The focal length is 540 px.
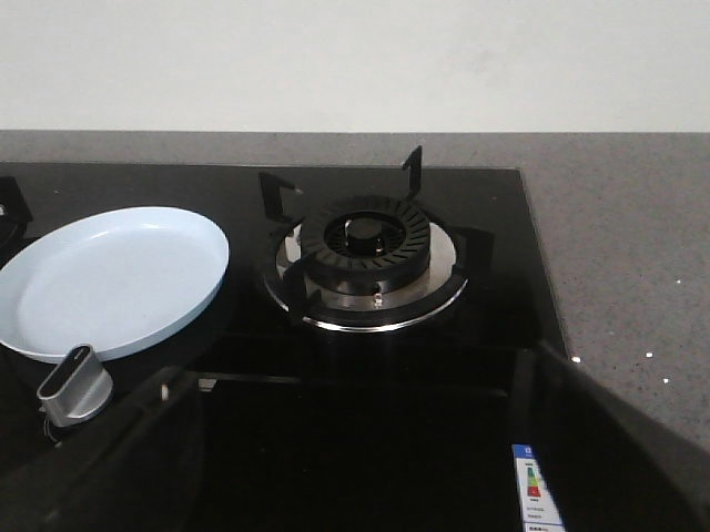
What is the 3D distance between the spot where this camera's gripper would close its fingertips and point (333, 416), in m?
0.243

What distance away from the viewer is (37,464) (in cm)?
7.9

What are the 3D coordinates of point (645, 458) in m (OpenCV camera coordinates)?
(0.040, 0.028, 0.075)

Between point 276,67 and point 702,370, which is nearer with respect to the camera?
point 702,370

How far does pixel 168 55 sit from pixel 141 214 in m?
0.259

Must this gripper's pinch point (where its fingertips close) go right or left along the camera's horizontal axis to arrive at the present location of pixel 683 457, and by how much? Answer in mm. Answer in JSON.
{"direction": "right", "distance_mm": 42}

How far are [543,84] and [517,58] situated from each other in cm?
4.6

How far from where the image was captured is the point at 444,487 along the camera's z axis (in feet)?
1.009

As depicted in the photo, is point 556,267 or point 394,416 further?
point 556,267

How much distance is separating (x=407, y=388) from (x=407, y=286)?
9.3 centimetres

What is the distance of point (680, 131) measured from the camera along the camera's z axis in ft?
2.203

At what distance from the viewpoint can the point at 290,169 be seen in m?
0.623

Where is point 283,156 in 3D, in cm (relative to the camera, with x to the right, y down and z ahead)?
(-8.2, -11.6, 65.5)

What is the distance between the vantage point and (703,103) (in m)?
0.649

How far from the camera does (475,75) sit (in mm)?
651

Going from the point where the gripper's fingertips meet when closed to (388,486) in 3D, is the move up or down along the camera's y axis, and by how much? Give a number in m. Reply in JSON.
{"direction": "down", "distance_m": 0.100}

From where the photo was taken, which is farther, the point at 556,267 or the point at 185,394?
the point at 556,267

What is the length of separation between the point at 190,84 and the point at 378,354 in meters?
0.470

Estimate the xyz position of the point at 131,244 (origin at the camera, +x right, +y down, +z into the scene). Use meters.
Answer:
(-0.199, -0.008, 0.498)

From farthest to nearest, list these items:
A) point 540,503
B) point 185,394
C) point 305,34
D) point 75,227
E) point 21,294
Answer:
point 305,34 > point 75,227 > point 21,294 > point 540,503 > point 185,394

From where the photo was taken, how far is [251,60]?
2.178 ft

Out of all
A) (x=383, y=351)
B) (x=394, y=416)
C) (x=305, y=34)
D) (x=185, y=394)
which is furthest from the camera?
(x=305, y=34)

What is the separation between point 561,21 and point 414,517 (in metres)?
0.541

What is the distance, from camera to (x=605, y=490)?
0.084 m

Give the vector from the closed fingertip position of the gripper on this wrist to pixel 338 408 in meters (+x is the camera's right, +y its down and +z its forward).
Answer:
(-0.011, 0.068, 0.236)

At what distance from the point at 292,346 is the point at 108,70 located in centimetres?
49.0

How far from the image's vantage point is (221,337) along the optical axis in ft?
1.340
